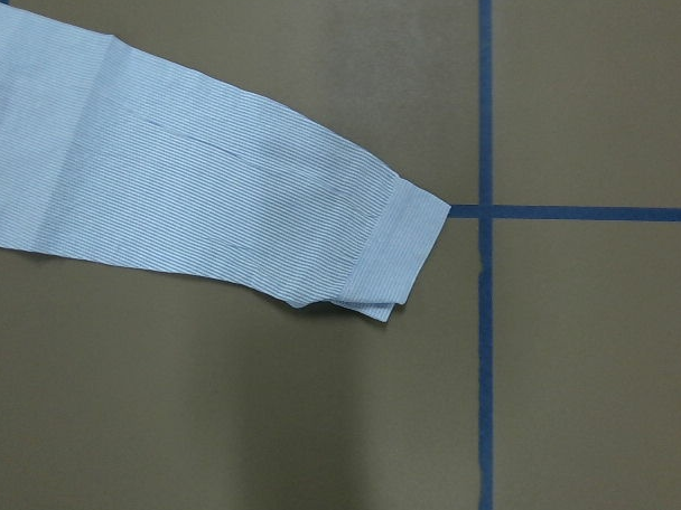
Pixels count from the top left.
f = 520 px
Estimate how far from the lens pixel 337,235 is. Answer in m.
About 0.387 m.
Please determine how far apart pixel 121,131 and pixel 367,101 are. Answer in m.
About 0.198 m.
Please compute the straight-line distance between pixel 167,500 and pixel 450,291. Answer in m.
About 0.257 m.
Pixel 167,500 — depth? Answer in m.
About 0.375 m.
